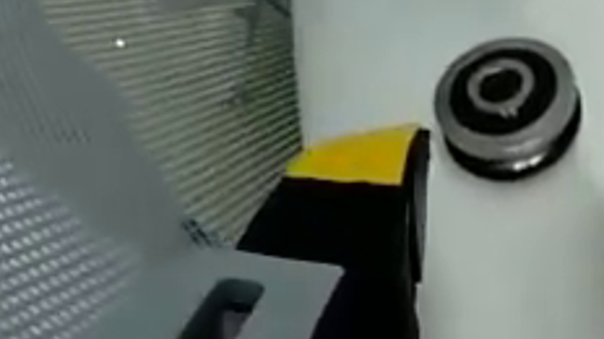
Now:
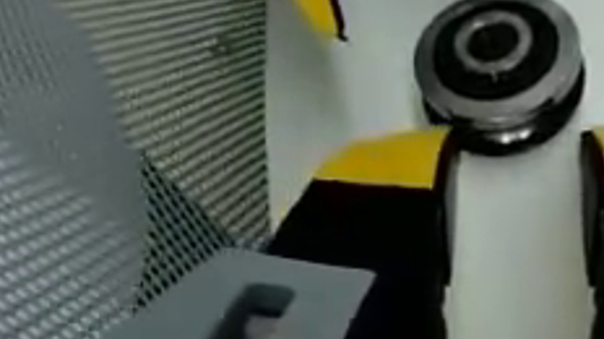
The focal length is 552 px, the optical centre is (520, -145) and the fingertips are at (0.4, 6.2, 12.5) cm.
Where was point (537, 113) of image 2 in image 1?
[544, 143]
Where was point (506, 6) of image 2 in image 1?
[510, 54]
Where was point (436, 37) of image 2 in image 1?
[451, 84]
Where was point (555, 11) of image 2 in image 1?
[553, 55]
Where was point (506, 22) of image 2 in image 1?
[511, 68]
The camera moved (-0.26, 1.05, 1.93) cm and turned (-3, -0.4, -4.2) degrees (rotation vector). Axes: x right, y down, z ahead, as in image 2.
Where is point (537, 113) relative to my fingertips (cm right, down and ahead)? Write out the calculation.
Match in image 1: (544, 143)
Lens distortion: too large to triangulate
Estimated depth ≈ 11.7 cm
Right of the camera ≈ 0.4 cm
Down from the camera ≈ 5.9 cm
Offset = (right, down, depth) - fingertips = (0.4, 5.9, 11.7) - (0.4, 6.2, 12.5) = (0.0, -0.3, -0.8) cm
Between the fingers? yes
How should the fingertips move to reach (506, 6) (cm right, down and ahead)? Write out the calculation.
Match in image 1: (510, 54)
Lens distortion: too large to triangulate
Estimated depth ≈ 14.1 cm
Right of the camera = (x - centre x) × depth / focal length = (506 - 520) × 14.1 / 552 = -0.4 cm
Down from the camera = (y - centre y) × depth / focal length = (6 - (-145)) × 14.1 / 552 = 3.9 cm
Offset = (right, down, depth) - fingertips = (-0.4, 3.9, 14.1) - (0.4, 6.2, 12.5) = (-0.8, -2.3, 1.6) cm
Between the fingers? no
